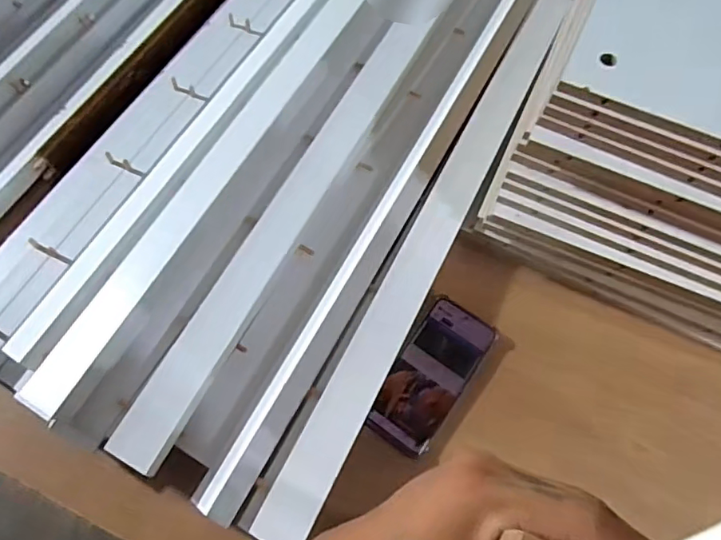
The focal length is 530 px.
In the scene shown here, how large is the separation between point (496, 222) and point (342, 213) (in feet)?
0.551

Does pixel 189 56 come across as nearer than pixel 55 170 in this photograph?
No

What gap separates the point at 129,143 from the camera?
62.8cm

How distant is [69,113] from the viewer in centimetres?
65.8

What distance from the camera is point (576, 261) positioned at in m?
0.580

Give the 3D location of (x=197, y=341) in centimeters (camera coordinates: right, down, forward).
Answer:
(-15.9, 7.0, 51.0)

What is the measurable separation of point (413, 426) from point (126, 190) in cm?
41.5

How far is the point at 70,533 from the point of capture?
4.089ft

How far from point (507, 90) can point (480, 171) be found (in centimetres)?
13.1

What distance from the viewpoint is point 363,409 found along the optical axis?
0.514 m

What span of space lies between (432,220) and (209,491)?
0.356m

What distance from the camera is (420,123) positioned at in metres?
0.699

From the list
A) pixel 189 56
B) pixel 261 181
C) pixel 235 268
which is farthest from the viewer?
pixel 189 56

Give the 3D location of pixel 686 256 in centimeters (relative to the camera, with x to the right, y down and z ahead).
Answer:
(30.8, -1.3, 53.3)

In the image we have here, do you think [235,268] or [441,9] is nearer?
[235,268]

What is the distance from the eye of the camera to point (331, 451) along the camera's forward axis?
496mm

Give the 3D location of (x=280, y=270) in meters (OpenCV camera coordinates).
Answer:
(-0.085, 0.000, 0.555)

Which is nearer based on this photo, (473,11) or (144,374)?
(144,374)

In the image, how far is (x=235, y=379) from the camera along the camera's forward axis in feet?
1.762

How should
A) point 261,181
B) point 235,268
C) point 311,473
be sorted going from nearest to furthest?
point 311,473 → point 235,268 → point 261,181

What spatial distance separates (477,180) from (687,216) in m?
0.207

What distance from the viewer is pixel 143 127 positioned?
640 millimetres

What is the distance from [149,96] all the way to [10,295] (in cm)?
29.9
